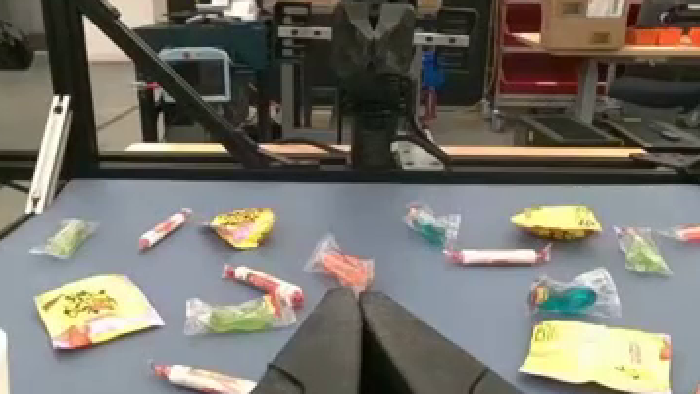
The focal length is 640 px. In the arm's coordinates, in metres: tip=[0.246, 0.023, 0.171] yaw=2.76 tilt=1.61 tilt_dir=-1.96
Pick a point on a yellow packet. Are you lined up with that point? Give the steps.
Yellow packet: at (616, 357)
Going straight down, the gripper lands: below the image
Error right in the image ≈ 0.182 m
Error up in the image ≈ 0.248 m
Image right, in the arm's axes = (cos(yaw), sin(yaw)) = (cos(2.76), sin(2.76)) = (-0.928, 0.372)
Image up, in the arm's axes = (-sin(yaw), cos(yaw)) = (-0.372, -0.928)
Move = error right × image right + error up × image up = 0.182 × (-0.928, 0.372) + 0.248 × (-0.372, -0.928) = (-0.261, -0.162) m
New position = tip + move = (0.246, 0.023) + (-0.261, -0.162) = (-0.015, -0.139) m
Distance to move = √((-0.261)² + (-0.162)²) = 0.307 m
Lined up (within 0.02 m)? 0.307 ≥ 0.02, so no
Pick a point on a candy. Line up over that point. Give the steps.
Candy: at (246, 275)
Going straight down, the gripper lands: below the image
Error right in the image ≈ -0.060 m
Error up in the image ≈ 0.373 m
Image right, in the arm's axes = (cos(yaw), sin(yaw)) = (cos(2.76), sin(2.76)) = (-0.928, 0.372)
Image up, in the arm's axes = (-sin(yaw), cos(yaw)) = (-0.372, -0.928)
Move = error right × image right + error up × image up = -0.060 × (-0.928, 0.372) + 0.373 × (-0.372, -0.928) = (-0.083, -0.368) m
New position = tip + move = (0.246, 0.023) + (-0.083, -0.368) = (0.163, -0.345) m
Distance to move = √((-0.083)² + (-0.368)²) = 0.377 m
Lined up before moving (within 0.02 m)? 0.377 ≥ 0.02, so no
